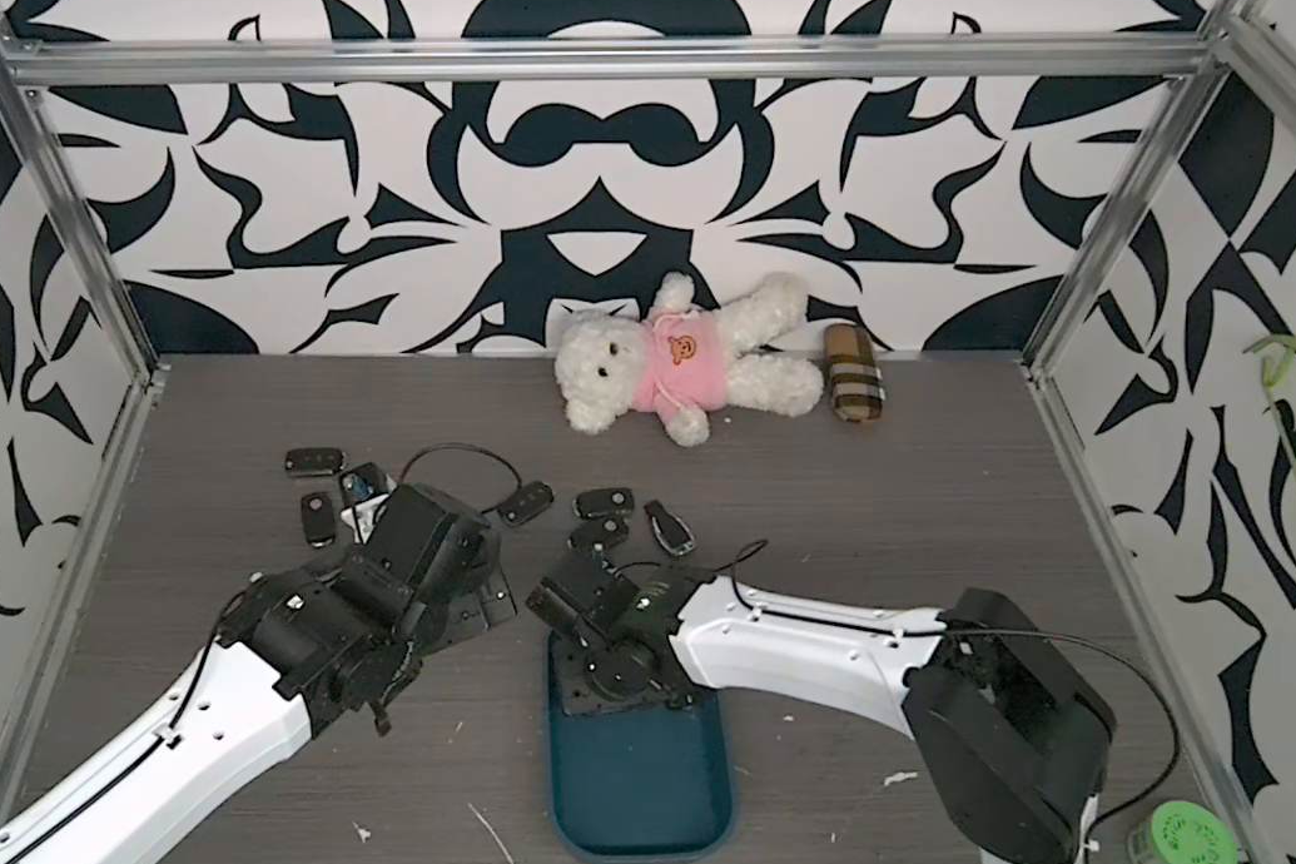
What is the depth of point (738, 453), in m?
1.135
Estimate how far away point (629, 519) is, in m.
1.063
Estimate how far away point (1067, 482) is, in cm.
114.1
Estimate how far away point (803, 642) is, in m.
0.575
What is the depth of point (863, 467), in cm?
112.8
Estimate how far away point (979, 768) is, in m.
0.484
